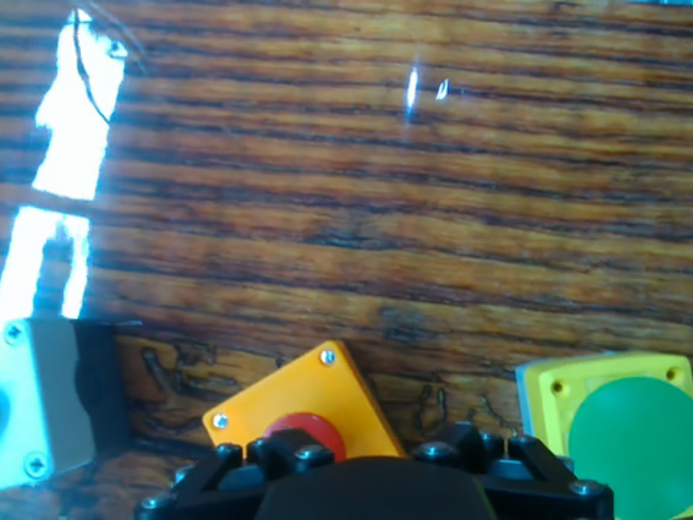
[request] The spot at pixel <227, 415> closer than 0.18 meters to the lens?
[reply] Nope
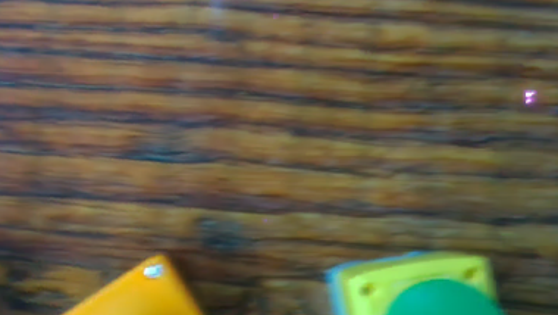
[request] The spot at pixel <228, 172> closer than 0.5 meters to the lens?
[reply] Yep
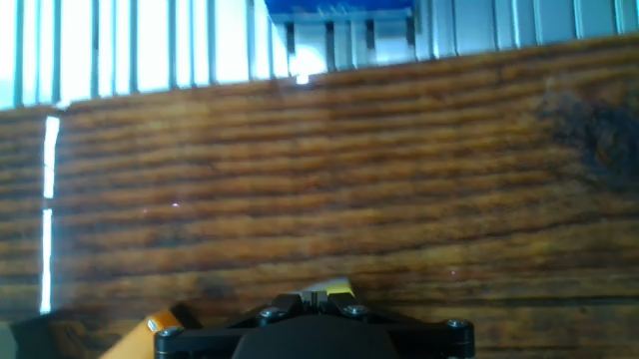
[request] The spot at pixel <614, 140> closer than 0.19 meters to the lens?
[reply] Nope
